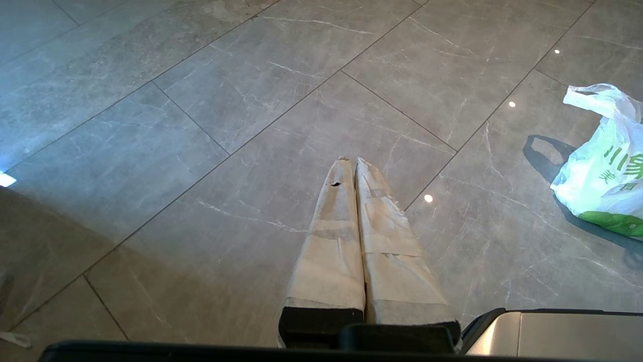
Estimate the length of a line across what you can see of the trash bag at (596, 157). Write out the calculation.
Actual span ≈ 30.2 cm
Opposite edges: (596, 84), (596, 223)
Apparent span = 223 - 84 = 139 px
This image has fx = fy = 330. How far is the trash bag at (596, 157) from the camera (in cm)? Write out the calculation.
Distance = focal length × actual span / apparent span = 330 × 30.2 / 139 = 71.7 cm
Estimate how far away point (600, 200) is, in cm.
69.1
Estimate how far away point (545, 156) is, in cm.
84.6
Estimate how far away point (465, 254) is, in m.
0.728
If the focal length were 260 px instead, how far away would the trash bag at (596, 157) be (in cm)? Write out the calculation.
Distance = focal length × actual span / apparent span = 260 × 30.2 / 139 = 56.5 cm
